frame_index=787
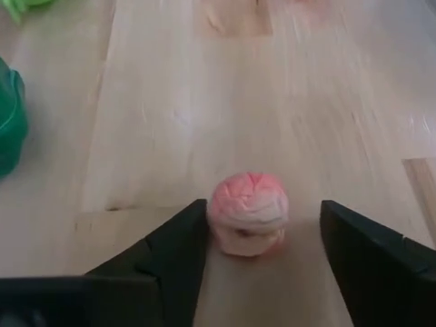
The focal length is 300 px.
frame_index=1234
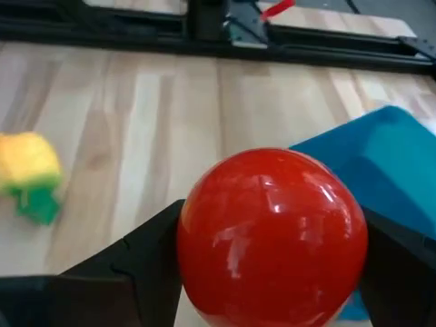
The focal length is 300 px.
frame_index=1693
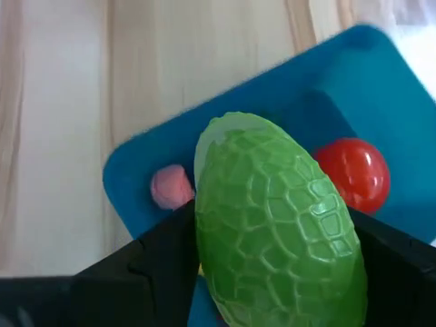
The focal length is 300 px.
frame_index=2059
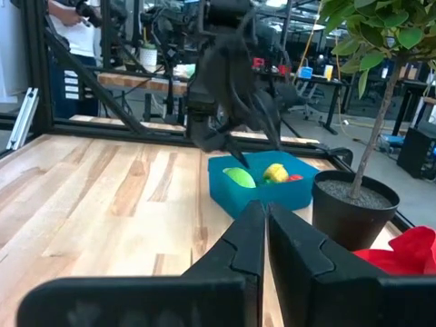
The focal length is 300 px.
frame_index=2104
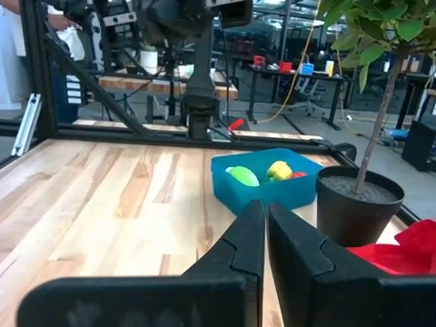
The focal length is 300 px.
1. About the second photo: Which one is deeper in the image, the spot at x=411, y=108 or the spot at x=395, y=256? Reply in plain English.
From the camera's viewpoint, the farther of the spot at x=395, y=256 and the spot at x=411, y=108 is the spot at x=411, y=108.
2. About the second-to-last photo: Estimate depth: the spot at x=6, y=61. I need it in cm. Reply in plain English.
The depth of the spot at x=6, y=61 is 64.2 cm.
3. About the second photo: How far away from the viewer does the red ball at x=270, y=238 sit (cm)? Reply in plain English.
The depth of the red ball at x=270, y=238 is 6.9 cm.
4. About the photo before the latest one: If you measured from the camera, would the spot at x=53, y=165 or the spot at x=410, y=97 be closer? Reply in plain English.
For the spot at x=53, y=165 versus the spot at x=410, y=97, closer to the camera is the spot at x=53, y=165.
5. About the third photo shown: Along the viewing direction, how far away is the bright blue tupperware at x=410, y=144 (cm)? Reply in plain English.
Seen from the camera, the bright blue tupperware at x=410, y=144 lies at a depth of 19.1 cm.
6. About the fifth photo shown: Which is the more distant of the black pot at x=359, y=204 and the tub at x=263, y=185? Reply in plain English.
Comparing the black pot at x=359, y=204 with the tub at x=263, y=185, the object at greater depth is the tub.
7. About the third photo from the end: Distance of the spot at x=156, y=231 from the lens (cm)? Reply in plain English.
From the lens, the spot at x=156, y=231 is about 7.9 cm away.
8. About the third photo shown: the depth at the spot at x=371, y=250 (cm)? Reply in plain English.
The scene depth at the spot at x=371, y=250 is 7.4 cm.
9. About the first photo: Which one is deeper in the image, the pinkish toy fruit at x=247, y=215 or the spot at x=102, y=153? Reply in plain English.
Of the spot at x=102, y=153 and the pinkish toy fruit at x=247, y=215, the more distant from the viewpoint is the spot at x=102, y=153.
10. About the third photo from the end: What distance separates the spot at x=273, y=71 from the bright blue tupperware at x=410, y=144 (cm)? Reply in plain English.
Going straight from the spot at x=273, y=71 to the bright blue tupperware at x=410, y=144 covers 11.4 cm.
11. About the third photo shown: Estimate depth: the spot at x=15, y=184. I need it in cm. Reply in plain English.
From the lens, the spot at x=15, y=184 is about 18.9 cm away.
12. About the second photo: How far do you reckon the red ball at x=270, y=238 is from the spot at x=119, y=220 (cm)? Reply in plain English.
The distance separating the red ball at x=270, y=238 and the spot at x=119, y=220 is roughly 20.6 cm.
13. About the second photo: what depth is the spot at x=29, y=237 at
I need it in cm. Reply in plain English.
Along the camera's viewing axis, the spot at x=29, y=237 is 23.6 cm out.
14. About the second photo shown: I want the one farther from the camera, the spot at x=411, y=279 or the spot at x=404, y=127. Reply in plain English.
Comparing the spot at x=404, y=127 and the spot at x=411, y=279, the more distant object is the spot at x=404, y=127.
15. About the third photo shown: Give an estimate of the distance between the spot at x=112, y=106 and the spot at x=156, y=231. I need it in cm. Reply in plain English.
Taking depth into account, the spot at x=112, y=106 and the spot at x=156, y=231 are 15.1 cm apart.
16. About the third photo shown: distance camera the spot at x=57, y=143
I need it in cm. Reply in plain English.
The z-distance from the camera to the spot at x=57, y=143 is 19.8 cm.
